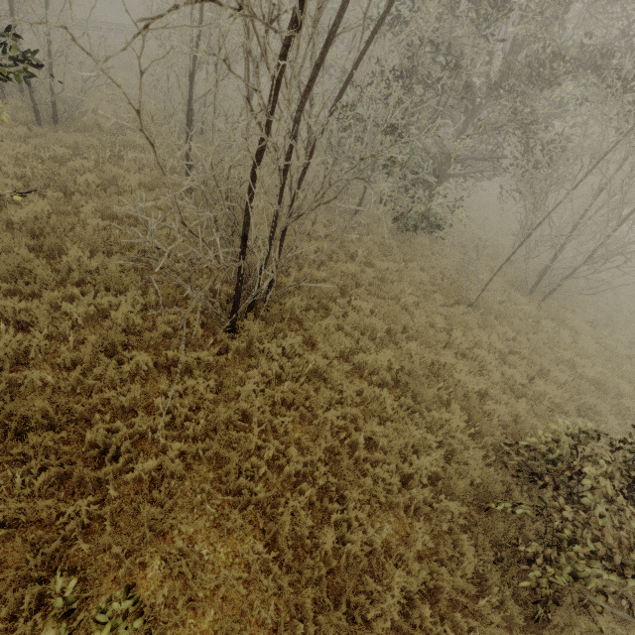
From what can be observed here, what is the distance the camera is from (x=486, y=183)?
27.2m

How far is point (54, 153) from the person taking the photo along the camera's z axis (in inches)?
352

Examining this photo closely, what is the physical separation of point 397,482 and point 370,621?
71.0 inches

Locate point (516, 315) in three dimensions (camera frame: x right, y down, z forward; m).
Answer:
(6.39, -0.08, 10.20)

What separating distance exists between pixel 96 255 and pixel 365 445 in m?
6.86

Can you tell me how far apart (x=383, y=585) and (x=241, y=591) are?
1877 millimetres

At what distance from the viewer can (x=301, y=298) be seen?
7887mm

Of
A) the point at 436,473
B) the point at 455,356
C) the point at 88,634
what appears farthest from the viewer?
the point at 455,356

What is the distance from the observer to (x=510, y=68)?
826 cm

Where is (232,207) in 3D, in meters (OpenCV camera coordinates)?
(-1.57, -2.03, 5.89)

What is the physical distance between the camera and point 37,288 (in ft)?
18.8

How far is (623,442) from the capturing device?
4406 mm

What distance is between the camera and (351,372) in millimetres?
7086

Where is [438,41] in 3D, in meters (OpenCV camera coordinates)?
(3.38, -7.76, 8.91)

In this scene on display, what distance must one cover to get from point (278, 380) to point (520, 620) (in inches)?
195

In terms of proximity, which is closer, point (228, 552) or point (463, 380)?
point (228, 552)

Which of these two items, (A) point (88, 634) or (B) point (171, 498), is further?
(B) point (171, 498)

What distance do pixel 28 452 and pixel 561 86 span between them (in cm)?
1194

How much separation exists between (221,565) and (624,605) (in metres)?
6.08

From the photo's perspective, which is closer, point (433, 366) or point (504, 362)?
point (433, 366)

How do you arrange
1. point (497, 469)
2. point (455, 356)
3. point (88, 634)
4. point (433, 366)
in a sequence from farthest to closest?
point (455, 356), point (433, 366), point (497, 469), point (88, 634)

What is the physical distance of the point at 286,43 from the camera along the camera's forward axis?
276cm

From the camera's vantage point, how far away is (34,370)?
459 centimetres
